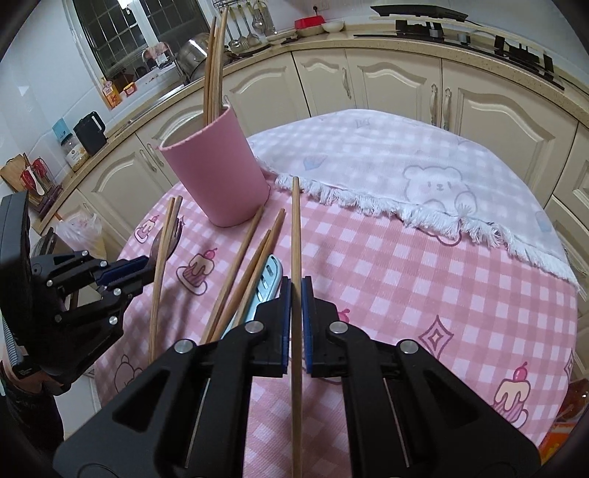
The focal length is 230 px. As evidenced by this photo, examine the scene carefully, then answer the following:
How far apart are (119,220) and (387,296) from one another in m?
1.286

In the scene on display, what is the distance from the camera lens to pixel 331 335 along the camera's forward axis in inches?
2.96

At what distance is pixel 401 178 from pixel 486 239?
0.106 metres

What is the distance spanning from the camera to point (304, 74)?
96.2 cm

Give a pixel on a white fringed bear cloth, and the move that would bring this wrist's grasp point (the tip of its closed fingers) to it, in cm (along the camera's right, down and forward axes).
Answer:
[423, 176], offset (12.8, -8.8, 7.4)

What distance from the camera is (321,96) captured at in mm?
994

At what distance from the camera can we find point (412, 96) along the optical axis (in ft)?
1.857

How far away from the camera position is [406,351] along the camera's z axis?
2.50 inches

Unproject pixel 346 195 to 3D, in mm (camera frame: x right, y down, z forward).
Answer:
(47, -30, 210)

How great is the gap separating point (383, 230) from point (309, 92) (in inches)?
43.83

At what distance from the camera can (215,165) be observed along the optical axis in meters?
0.185

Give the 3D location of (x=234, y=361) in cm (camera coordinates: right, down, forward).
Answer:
(-1.9, 4.2, 6.0)

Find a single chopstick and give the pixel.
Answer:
(295, 228)

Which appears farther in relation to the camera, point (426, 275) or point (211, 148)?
point (211, 148)

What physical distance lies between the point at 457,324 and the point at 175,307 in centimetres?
24.1

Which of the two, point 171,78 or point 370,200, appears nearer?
point 370,200

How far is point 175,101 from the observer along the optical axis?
31.48 inches

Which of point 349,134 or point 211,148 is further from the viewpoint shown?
point 349,134

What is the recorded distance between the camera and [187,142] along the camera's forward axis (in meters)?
0.160
